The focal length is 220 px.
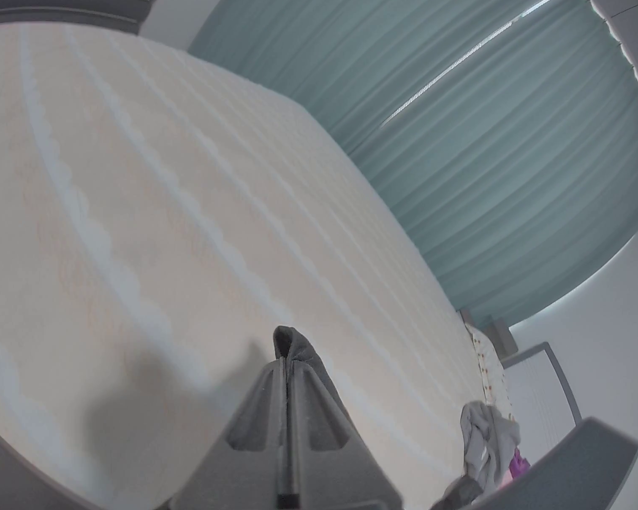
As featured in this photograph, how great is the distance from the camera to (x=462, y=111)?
99.6 centimetres

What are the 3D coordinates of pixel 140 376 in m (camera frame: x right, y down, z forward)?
(-0.082, 0.059, 0.074)

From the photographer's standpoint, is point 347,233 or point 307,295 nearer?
point 307,295

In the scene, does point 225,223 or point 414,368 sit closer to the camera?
point 225,223

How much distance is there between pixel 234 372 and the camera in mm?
114

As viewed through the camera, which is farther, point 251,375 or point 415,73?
point 415,73

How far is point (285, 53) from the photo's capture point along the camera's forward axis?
1.101 m

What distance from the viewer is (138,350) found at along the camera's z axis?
79 millimetres

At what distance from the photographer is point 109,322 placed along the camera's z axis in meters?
0.074

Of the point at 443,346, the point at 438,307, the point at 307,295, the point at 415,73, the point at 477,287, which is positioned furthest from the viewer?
the point at 477,287

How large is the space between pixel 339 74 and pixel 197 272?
58.18 inches

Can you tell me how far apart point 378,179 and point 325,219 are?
1.116 metres

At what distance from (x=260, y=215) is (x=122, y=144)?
0.142 m

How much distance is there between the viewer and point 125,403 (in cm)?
6.2

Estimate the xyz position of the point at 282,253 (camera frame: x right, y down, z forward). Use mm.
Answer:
(-35, -1, 206)

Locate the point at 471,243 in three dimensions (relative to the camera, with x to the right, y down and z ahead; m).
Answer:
(0.980, -0.074, 1.278)

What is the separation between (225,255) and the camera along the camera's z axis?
153 mm

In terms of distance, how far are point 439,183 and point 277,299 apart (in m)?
1.361

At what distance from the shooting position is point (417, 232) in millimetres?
1364

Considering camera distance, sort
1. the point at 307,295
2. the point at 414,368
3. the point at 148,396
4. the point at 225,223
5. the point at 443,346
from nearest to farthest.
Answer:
the point at 148,396, the point at 225,223, the point at 307,295, the point at 414,368, the point at 443,346

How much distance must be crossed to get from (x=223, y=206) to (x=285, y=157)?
21.6 centimetres

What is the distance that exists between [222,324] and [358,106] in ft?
4.641

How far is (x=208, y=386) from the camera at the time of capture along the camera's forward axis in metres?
0.098
